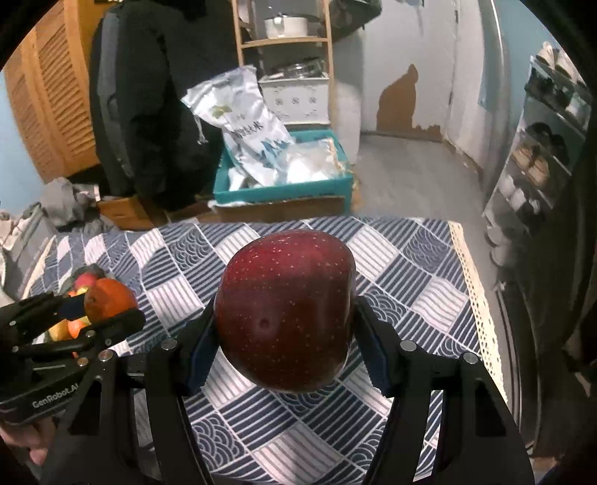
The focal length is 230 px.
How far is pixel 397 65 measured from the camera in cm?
105.3

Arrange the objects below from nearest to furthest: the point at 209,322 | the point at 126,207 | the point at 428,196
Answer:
the point at 209,322
the point at 126,207
the point at 428,196

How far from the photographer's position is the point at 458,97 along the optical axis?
1.05 metres

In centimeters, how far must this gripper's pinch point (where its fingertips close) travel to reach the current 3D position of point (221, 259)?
28.3

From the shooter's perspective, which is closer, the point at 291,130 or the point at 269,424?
the point at 269,424

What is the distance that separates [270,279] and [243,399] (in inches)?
9.95

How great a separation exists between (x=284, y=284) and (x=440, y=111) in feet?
6.21

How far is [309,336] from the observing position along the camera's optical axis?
7.6cm

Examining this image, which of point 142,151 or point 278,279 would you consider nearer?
point 278,279

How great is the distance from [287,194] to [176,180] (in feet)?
1.39

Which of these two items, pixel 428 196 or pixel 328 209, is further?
pixel 428 196

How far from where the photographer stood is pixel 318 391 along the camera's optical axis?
0.24 meters

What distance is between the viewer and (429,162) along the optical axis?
1225mm

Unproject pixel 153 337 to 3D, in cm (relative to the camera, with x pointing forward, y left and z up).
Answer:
(29.0, 20.9, -14.8)

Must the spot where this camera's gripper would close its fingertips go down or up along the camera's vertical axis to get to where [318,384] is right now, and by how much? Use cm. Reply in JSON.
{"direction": "down", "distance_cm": 2.3}

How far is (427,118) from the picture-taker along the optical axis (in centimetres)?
131.2

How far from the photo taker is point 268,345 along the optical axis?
0.08 m

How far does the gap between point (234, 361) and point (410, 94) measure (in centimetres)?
177.5

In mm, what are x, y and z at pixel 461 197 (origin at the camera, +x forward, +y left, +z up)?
(994, -957, 240)

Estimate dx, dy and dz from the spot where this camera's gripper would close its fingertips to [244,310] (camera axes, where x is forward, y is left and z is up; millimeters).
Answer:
(-47, 17, 11)

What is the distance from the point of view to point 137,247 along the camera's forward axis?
1.325 feet

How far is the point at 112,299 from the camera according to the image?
0.399 feet

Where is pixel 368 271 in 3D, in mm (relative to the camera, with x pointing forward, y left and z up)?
(351, -128, -49)

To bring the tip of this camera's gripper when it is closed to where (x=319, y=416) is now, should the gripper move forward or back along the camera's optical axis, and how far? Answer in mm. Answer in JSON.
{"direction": "forward", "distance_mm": 88}

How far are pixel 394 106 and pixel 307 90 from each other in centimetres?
107.9

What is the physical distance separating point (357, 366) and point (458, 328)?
16.2cm

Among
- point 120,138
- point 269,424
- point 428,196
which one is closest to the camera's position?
point 269,424
